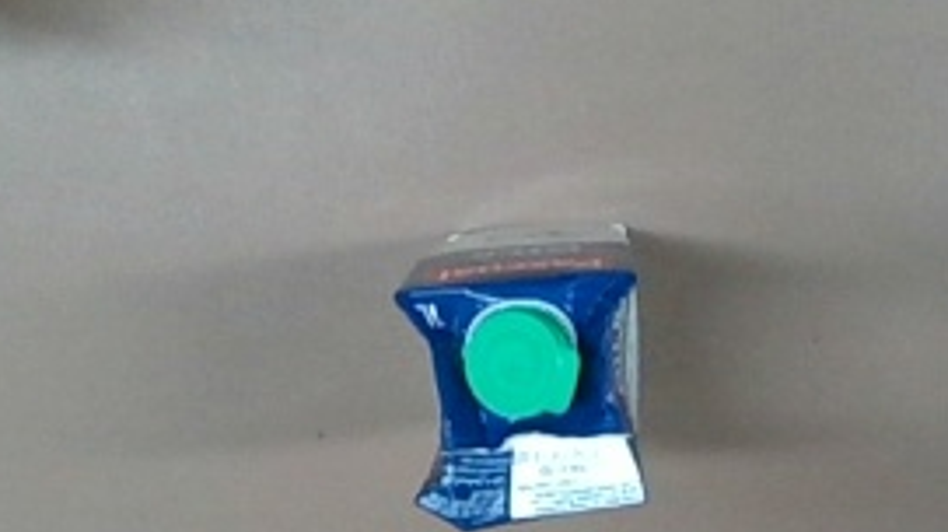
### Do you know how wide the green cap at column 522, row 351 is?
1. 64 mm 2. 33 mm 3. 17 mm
2.

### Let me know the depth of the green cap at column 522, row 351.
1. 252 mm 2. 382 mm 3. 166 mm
2.

